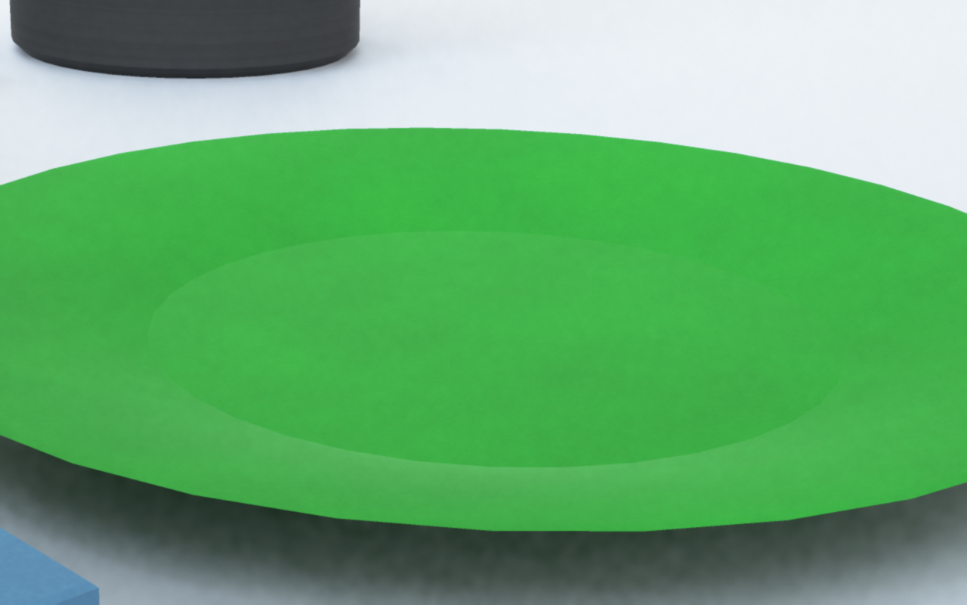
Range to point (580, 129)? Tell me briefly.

Around 54cm.

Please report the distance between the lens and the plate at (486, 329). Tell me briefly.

35cm.

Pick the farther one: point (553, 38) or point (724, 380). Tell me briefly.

That would be point (553, 38).

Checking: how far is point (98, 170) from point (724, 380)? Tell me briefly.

Close to 16cm.

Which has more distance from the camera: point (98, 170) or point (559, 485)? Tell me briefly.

Point (98, 170), by depth.

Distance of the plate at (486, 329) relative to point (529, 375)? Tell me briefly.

The distance is about 3cm.

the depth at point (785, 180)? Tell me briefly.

43cm.

